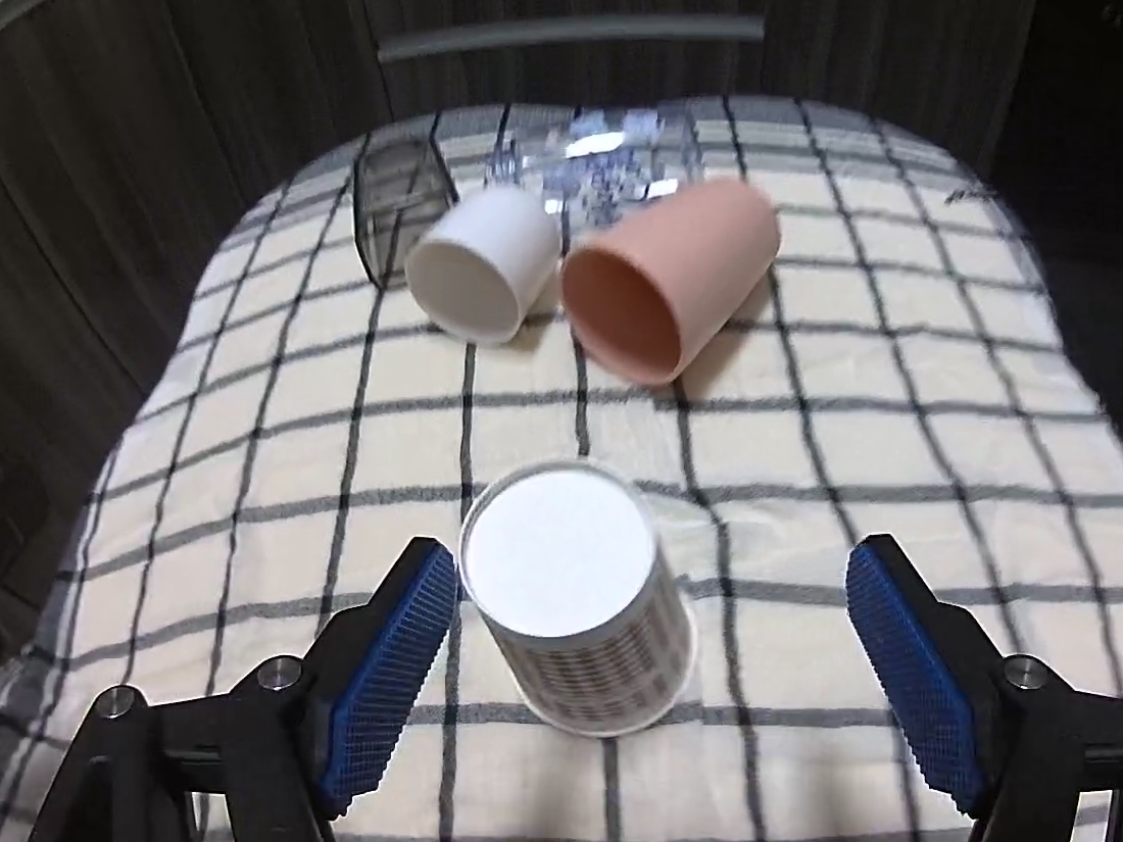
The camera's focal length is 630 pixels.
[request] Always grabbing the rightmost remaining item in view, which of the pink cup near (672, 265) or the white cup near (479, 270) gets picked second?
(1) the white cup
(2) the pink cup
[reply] 1
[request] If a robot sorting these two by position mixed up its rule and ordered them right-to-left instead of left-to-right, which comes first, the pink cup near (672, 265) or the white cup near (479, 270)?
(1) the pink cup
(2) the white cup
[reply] 1
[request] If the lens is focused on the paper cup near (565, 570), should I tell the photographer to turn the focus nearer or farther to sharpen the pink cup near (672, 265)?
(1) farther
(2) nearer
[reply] 1
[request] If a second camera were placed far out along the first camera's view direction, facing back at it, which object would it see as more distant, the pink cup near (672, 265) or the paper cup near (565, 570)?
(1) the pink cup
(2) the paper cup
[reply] 2
